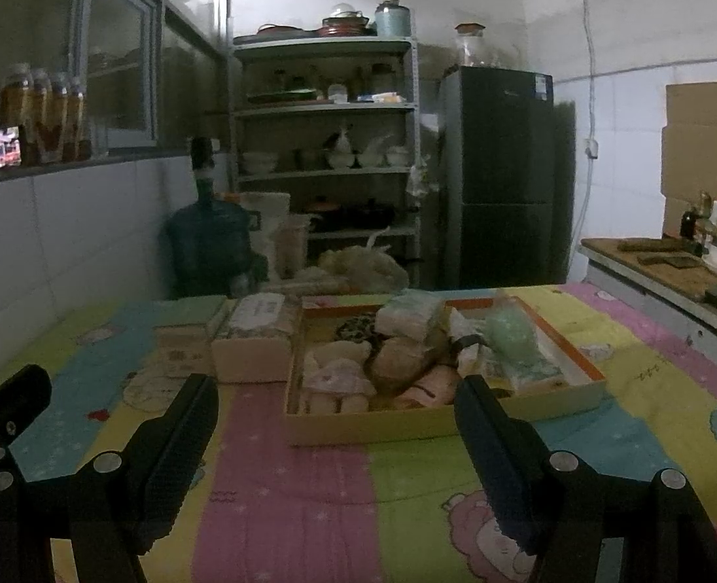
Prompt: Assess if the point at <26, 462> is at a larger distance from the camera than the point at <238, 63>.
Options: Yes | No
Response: No

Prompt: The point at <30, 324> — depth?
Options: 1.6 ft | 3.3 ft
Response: 1.6 ft

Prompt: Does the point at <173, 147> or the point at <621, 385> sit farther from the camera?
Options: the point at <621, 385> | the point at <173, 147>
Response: the point at <173, 147>

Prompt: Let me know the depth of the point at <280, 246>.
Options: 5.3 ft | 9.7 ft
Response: 5.3 ft

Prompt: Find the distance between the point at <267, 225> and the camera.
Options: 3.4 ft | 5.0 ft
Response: 5.0 ft

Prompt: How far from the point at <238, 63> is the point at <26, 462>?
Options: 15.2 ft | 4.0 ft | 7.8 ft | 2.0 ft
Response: 7.8 ft

